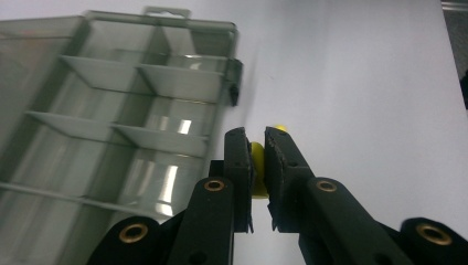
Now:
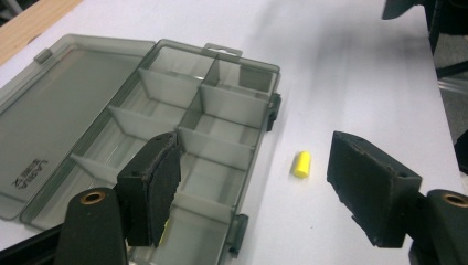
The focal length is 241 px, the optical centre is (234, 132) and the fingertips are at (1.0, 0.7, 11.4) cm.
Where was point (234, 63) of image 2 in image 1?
[182, 28]
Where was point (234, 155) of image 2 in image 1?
[190, 145]
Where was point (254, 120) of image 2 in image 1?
[213, 97]
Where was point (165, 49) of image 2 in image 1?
[97, 23]
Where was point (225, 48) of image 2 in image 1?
[168, 9]
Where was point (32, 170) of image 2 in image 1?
out of view
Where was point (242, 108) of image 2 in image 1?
[197, 85]
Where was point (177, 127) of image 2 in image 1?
[113, 125]
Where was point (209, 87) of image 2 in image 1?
[150, 66]
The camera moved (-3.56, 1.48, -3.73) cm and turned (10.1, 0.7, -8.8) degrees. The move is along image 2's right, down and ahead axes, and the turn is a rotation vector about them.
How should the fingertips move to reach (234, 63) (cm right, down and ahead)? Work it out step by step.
Same point in image 1: (182, 28)
Lens distortion: small
With the camera's turn undone = (182, 28) rotated by (-10.1, -0.7, 8.8) degrees = (195, 69)
Disparity in x = 195 − 234 = -39 px
Pixels from centre = 195 − 234 = -39 px
Depth = (focal length × move right − pixels from centre × move ahead) ÷ disparity = (241 × (-3.56) − (-39) × (-3.73)) ÷ (-39) = (-857.96 − 145.47) ÷ (-39) = -1003.43 ÷ (-39) = 25.7 cm
Right of the camera = (x − centre x) × depth ÷ focal length = (234 − 234) × 25.7 ÷ 241 = 0.0 cm
Down from the camera = (y − centre y) × depth ÷ focal length = (63 − 132) × 25.7 ÷ 241 = -7.4 cm
From the fingertips = (right, down, depth) − fingertips = (0.0, -7.4, 25.7) − (1.0, 0.7, 11.4) = (-1.0, -8.1, 14.3) cm
Between the fingers? no
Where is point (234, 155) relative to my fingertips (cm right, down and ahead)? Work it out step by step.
Same point in image 1: (190, 145)
Lens distortion: small
With the camera's turn undone = (190, 145) rotated by (-10.1, -0.7, 8.8) degrees = (181, 181)
Disparity in x = 181 − 234 = -53 px
Pixels from centre = 181 − 234 = -53 px
Depth = (focal length × move right − pixels from centre × move ahead) ÷ disparity = (241 × (-3.56) − (-53) × (-3.73)) ÷ (-53) = (-857.96 − 197.69) ÷ (-53) = -1055.65 ÷ (-53) = 19.9 cm
Right of the camera = (x − centre x) × depth ÷ focal length = (234 − 234) × 19.9 ÷ 241 = 0.0 cm
Down from the camera = (y − centre y) × depth ÷ focal length = (155 − 132) × 19.9 ÷ 241 = 1.9 cm
From the fingertips = (right, down, depth) − fingertips = (0.0, 1.9, 19.9) − (1.0, 0.7, 11.4) = (-1.0, 1.2, 8.5) cm
Between the fingers? no
